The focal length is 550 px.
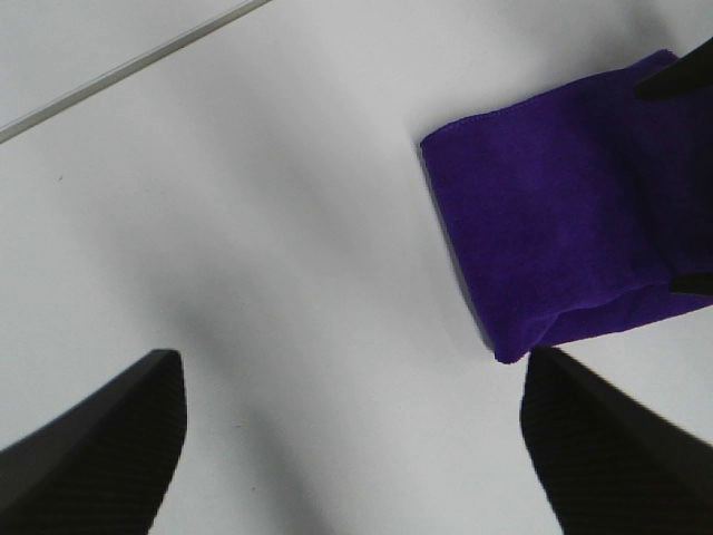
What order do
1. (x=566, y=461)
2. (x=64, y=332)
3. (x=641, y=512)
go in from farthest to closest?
(x=64, y=332) → (x=566, y=461) → (x=641, y=512)

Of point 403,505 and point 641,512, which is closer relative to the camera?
point 641,512

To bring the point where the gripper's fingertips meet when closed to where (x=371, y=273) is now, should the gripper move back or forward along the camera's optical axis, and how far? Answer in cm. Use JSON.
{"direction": "forward", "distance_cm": 18.8}

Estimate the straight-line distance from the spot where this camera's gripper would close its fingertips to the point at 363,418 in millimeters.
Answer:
191

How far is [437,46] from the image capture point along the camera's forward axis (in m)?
0.33

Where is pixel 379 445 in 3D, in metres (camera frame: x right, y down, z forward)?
(0.014, 0.110, 0.300)

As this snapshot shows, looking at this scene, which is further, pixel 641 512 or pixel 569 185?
pixel 569 185

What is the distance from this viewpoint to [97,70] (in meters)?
0.30

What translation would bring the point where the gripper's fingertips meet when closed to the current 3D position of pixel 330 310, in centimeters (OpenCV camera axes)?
(-1.3, 0.6, 18.4)

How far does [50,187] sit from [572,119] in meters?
0.30

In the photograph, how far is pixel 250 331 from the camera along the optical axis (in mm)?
299

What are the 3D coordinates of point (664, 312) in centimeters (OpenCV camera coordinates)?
(18.0, 4.0, 32.3)

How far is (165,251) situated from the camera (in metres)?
0.30

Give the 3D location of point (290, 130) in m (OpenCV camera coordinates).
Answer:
(-0.037, -0.064, 0.313)

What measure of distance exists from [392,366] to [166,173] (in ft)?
0.54

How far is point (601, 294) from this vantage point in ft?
1.05

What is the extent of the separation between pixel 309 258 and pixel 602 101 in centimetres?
19.6

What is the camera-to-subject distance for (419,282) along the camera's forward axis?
31.2 cm

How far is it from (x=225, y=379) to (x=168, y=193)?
0.11m

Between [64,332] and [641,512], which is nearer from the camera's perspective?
[641,512]

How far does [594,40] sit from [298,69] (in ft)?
0.59

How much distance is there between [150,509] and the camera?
10.3cm

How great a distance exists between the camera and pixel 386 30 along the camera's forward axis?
325mm

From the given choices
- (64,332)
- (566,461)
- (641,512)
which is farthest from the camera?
(64,332)

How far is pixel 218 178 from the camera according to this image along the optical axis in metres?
0.31

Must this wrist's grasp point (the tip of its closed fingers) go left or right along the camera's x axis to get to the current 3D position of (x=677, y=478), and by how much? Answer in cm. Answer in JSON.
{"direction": "right", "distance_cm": 4.2}

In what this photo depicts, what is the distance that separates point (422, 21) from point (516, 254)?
0.15m
